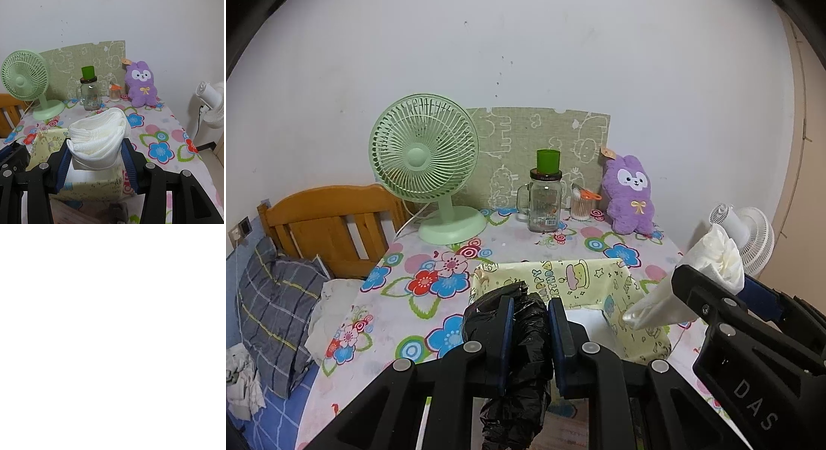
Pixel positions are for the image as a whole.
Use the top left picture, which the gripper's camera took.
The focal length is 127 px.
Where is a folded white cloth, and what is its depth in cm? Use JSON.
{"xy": [97, 135], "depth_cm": 11.5}
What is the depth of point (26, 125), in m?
0.51
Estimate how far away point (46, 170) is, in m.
0.07
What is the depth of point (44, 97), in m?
0.56
